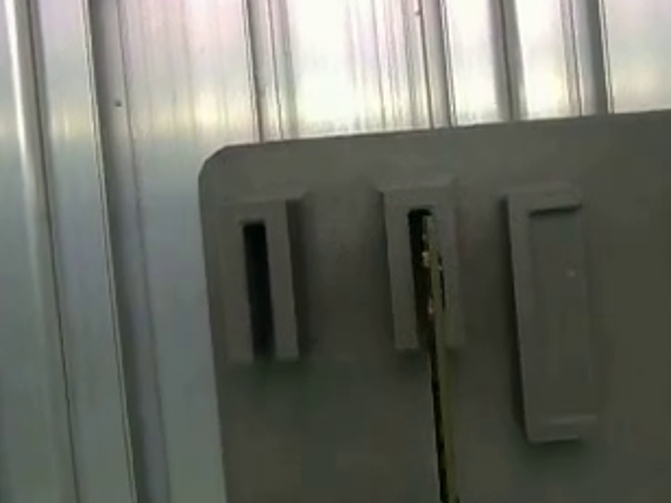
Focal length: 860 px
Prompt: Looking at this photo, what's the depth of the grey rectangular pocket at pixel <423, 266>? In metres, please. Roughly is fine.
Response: About 0.19 metres from the camera.

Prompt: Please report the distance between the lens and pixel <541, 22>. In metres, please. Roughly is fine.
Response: Somewhere near 0.21 metres.

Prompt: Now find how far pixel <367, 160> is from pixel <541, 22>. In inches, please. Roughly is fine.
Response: I get 2 inches.

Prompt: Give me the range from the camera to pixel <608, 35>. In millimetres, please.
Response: The camera is 211 millimetres from pixel <608, 35>.

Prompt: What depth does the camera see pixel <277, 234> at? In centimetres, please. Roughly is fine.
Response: Estimated at 19 centimetres.

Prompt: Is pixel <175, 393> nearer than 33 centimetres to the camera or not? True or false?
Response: true

